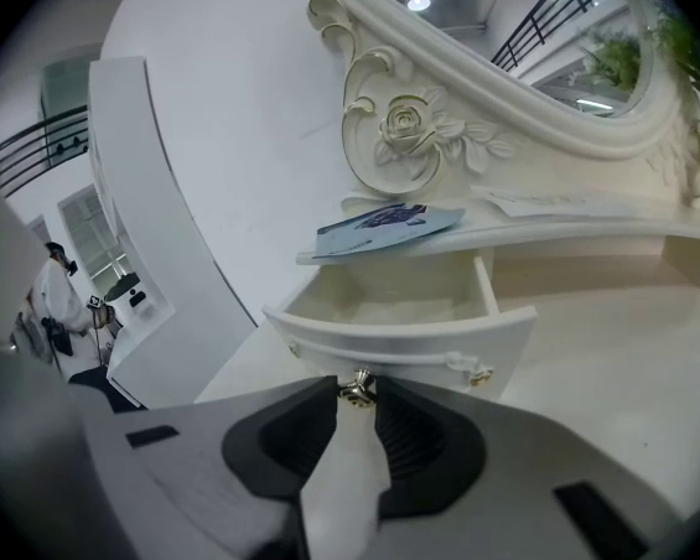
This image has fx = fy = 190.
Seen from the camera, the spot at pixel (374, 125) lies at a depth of 7.3 in.
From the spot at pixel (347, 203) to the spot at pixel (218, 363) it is 33.8 in.
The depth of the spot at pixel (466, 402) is 2.5 in.
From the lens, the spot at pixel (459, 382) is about 3.7 in away.
